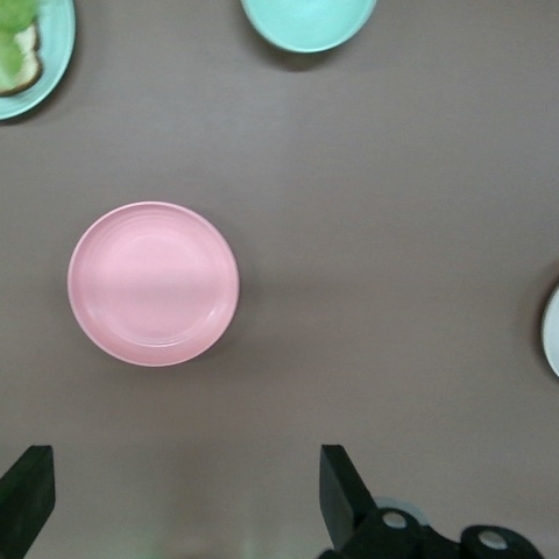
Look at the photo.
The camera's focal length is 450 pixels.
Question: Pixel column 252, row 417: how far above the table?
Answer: 0.0 centimeters

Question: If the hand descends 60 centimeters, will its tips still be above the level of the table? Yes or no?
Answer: No

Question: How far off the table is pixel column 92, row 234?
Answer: 2.0 centimeters

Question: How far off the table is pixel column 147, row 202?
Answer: 1.9 centimeters

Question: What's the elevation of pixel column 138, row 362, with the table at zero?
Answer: 2.3 centimeters

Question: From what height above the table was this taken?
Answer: 53.7 centimeters

